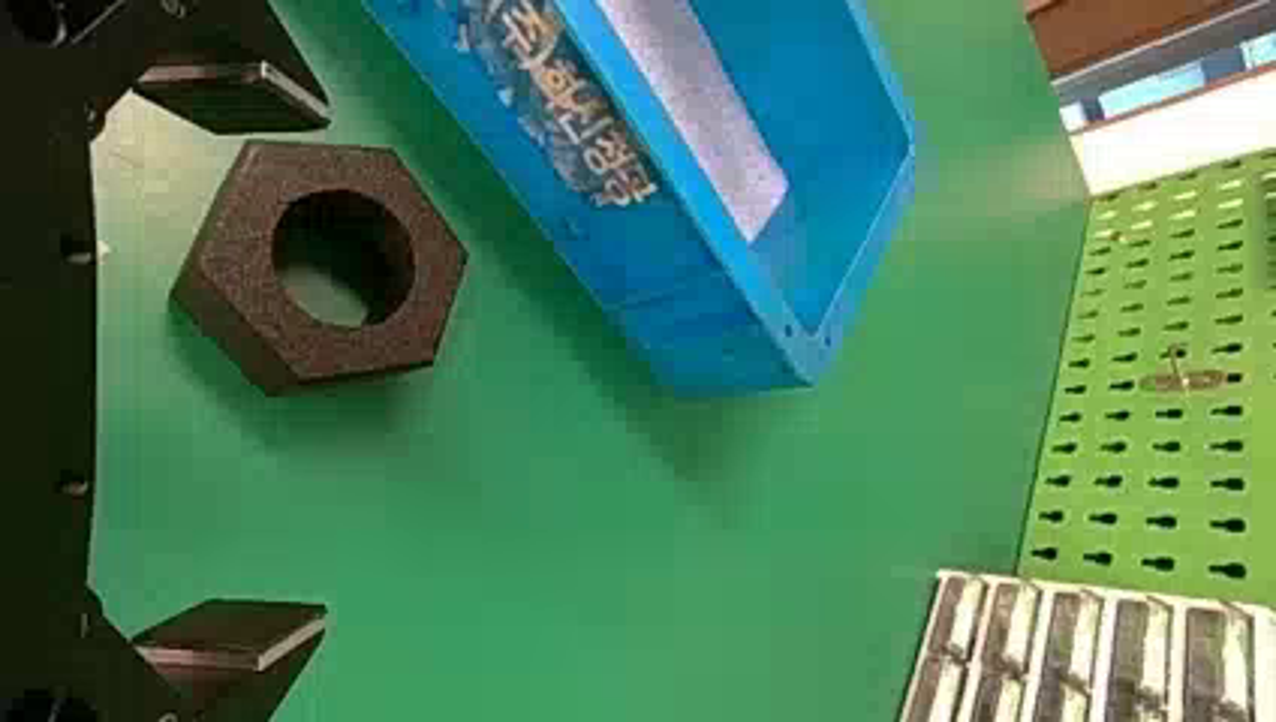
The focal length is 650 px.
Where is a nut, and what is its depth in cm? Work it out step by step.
Location: (302, 188)
Opposite edges: (314, 383), (327, 149)
Size in the image = √((327 − 314)² + (383 − 149)²) = 234 px
True size ≈ 8.4 cm
Depth = focal length × true size ÷ size in the image = 650 × 8.4 ÷ 234 = 23.3 cm
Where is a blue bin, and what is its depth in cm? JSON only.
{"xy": [711, 115], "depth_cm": 44.2}
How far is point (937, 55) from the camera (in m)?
0.742
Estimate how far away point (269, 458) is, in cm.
24.9
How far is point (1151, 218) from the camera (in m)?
0.980
